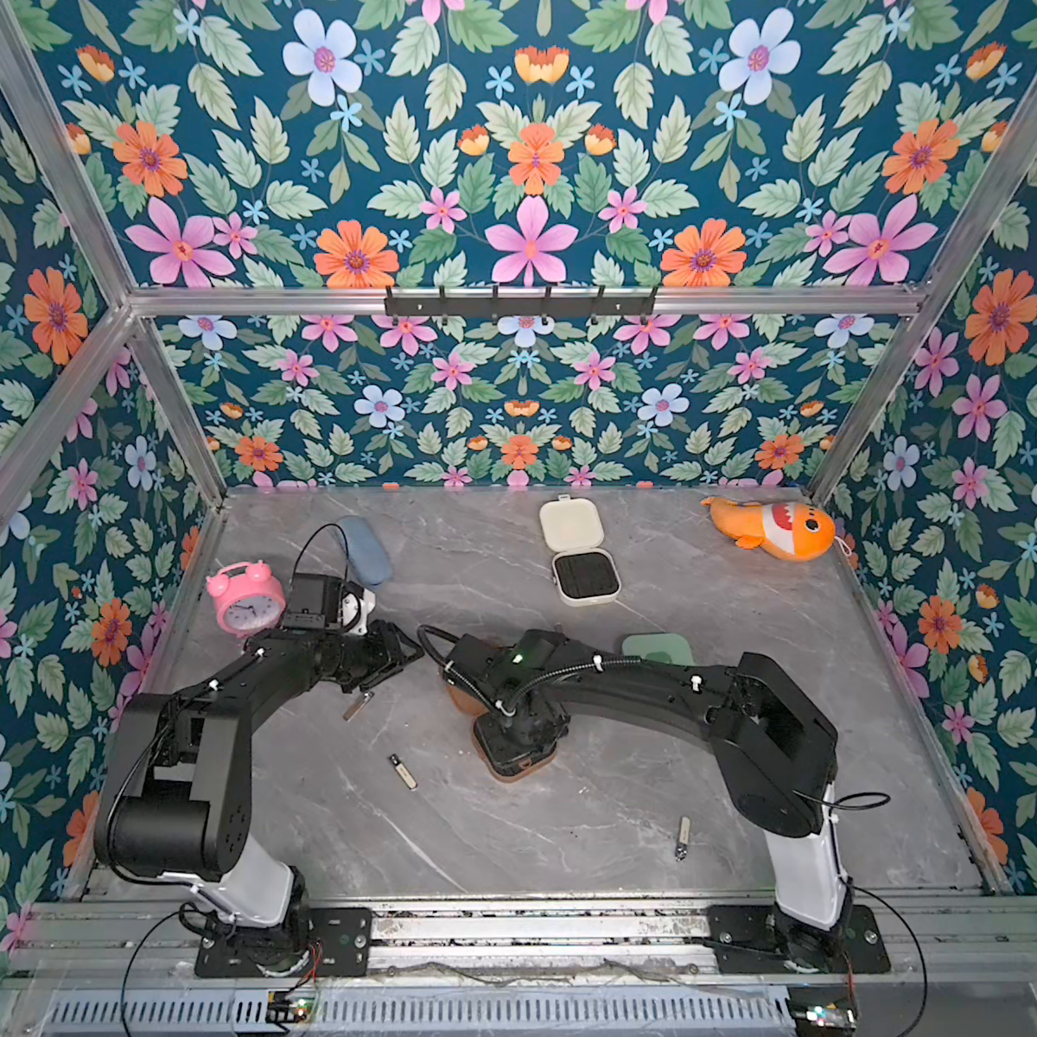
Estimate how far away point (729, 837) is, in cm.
82.9
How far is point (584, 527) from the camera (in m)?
1.156
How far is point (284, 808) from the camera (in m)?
0.865
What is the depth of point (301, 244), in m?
0.895
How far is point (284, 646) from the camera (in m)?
0.667
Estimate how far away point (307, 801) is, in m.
0.867
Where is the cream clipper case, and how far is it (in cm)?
(585, 573), 109.8 cm
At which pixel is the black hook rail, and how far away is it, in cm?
(546, 306), 93.6 cm
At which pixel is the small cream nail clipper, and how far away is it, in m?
(412, 781), 0.875 m
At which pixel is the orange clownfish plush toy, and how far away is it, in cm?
(786, 531), 106.5 cm
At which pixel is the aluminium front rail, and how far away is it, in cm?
(47, 942), 76.6 cm
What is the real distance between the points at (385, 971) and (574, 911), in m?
0.235
